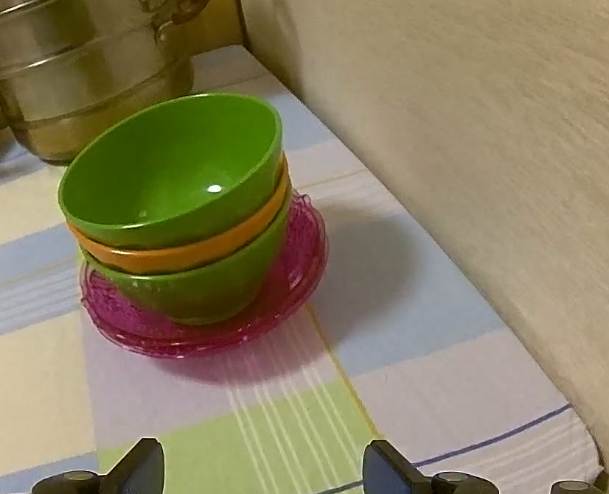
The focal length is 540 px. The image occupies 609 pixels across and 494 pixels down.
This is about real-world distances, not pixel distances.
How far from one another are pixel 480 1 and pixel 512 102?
67 millimetres

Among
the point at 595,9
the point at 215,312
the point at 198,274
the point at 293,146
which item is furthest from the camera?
the point at 293,146

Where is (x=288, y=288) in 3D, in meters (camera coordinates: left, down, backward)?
(0.011, 0.027, -0.368)

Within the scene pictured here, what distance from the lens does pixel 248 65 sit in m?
0.80

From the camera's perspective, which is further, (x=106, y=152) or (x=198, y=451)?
(x=106, y=152)

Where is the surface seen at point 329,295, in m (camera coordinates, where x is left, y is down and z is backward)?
(-0.019, 0.037, -0.425)

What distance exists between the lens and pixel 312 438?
13.04 inches

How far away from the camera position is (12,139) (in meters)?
0.75

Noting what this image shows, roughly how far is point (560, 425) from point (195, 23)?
2.589ft

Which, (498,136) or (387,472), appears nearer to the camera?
(387,472)

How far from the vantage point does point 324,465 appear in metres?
0.32

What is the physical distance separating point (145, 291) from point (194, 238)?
52 mm

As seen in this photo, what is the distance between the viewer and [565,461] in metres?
0.29

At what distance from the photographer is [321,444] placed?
32.7cm

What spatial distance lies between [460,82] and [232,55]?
0.56 m

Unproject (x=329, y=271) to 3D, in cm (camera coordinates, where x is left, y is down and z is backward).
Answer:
(-2.0, 1.9, -44.5)

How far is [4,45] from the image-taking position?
0.54 metres

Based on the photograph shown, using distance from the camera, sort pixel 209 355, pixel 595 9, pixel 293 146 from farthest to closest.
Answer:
pixel 293 146 → pixel 209 355 → pixel 595 9

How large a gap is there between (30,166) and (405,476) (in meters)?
0.71

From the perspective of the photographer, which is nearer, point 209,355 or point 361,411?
point 361,411

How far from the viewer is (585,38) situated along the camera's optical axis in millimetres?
235

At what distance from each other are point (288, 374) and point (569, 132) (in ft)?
0.78

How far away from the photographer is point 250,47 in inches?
34.13
